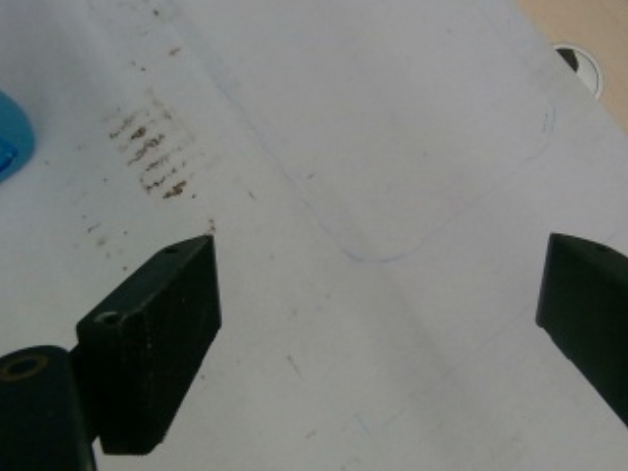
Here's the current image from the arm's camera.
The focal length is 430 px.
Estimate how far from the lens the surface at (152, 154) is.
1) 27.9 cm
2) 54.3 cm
1
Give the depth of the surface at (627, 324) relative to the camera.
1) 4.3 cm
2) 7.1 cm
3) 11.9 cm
2
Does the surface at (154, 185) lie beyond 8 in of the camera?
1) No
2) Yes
2
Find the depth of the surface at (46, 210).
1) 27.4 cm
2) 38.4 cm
1
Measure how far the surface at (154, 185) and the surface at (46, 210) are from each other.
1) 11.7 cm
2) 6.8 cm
2
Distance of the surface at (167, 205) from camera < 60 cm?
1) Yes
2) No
1
